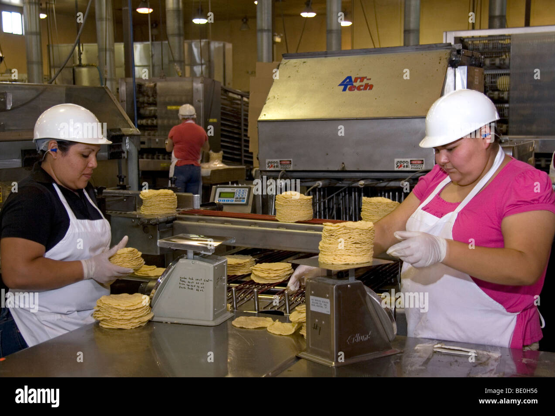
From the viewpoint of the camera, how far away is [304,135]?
357cm

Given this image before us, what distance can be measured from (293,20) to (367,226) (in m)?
13.3

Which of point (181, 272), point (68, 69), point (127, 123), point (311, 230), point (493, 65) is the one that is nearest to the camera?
point (181, 272)

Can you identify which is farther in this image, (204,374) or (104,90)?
(104,90)

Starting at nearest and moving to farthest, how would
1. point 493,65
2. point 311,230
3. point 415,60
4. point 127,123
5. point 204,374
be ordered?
point 204,374 < point 311,230 < point 415,60 < point 127,123 < point 493,65

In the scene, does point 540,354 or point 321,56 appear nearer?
point 540,354

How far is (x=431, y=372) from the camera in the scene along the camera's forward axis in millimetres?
1488

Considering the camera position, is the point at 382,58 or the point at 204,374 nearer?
the point at 204,374

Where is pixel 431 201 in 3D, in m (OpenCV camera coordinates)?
(0.57, -0.02, 1.97)

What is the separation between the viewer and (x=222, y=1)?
1247 centimetres

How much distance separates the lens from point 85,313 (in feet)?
7.04

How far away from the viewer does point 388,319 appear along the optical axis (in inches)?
65.7

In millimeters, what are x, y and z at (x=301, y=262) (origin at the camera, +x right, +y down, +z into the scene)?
(69, 161, 1577)

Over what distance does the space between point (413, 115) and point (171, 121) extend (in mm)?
5208

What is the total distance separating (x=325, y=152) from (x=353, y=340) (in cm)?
212

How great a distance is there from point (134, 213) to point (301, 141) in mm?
1205

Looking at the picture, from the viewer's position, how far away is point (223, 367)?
5.15ft

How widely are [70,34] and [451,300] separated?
15358 millimetres

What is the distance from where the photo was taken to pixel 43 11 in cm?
1318

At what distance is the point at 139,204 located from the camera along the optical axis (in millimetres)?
3319

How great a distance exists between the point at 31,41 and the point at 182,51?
108 inches

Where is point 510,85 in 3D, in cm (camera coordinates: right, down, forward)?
(238, -125, 545)

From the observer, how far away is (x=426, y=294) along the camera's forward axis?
6.21 ft
